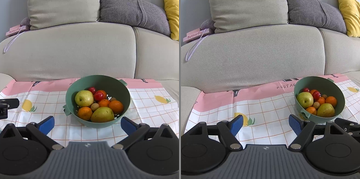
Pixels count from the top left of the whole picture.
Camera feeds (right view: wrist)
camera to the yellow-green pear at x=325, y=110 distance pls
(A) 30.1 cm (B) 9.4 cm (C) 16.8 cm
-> A
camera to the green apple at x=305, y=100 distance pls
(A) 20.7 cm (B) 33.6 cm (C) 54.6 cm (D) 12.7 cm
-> B
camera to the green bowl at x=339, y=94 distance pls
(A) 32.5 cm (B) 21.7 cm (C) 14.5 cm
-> A
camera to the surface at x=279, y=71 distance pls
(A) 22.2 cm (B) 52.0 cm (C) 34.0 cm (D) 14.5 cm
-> B
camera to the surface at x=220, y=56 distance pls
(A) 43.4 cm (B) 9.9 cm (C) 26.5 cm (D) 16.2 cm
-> A
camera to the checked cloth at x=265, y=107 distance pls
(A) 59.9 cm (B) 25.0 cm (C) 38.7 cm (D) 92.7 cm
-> C
